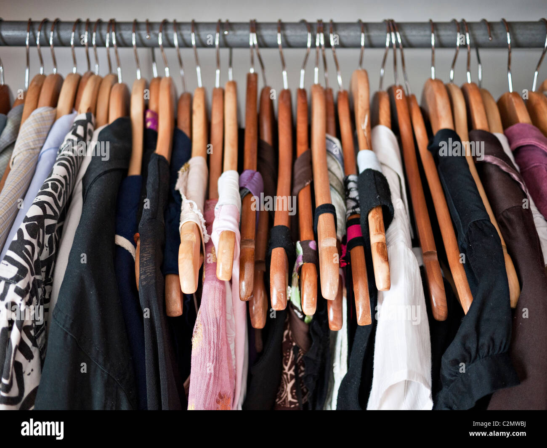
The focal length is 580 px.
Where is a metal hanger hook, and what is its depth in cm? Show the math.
Pixel: (402, 56)
Edge pixels: (393, 19), (409, 94)
Size in the image = √((409 - 393)² + (94 - 19)²) = 77 px
Real size ≈ 7.2 cm
Depth = focal length × real size / size in the image = 580 × 7.2 / 77 = 54.2 cm
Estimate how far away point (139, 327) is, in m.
0.440
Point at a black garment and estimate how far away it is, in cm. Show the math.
Pixel: (92, 299)
Edge pixels: (81, 409), (116, 120)
Size in the image = √((116 - 81)² + (409 - 120)²) = 291 px
Real size ≈ 21.1 cm
Depth = focal length × real size / size in the image = 580 × 21.1 / 291 = 42.1 cm
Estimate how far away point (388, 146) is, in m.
0.514
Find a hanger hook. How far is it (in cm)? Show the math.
Pixel: (508, 55)
Edge pixels: (504, 18), (511, 92)
Size in the image = √((511 - 504)² + (92 - 18)²) = 74 px
Real size ≈ 7.2 cm
Depth = focal length × real size / size in the image = 580 × 7.2 / 74 = 56.4 cm
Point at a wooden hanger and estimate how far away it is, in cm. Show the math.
Pixel: (417, 191)
Edge pixels: (390, 22), (441, 320)
Size in the image = √((441 - 390)² + (320 - 22)²) = 302 px
Real size ≈ 25.5 cm
Depth = focal length × real size / size in the image = 580 × 25.5 / 302 = 49.0 cm
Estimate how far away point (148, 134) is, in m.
0.531
